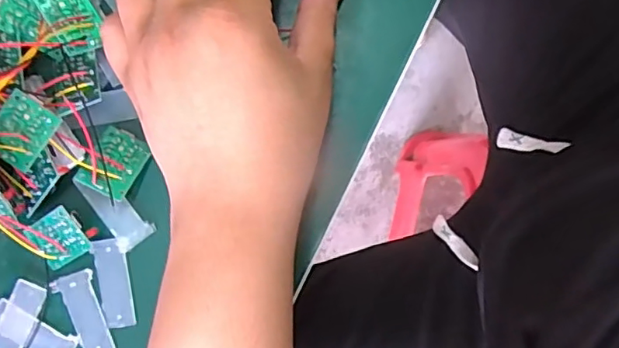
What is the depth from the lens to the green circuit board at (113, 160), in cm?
29.0
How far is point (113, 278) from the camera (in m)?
0.303
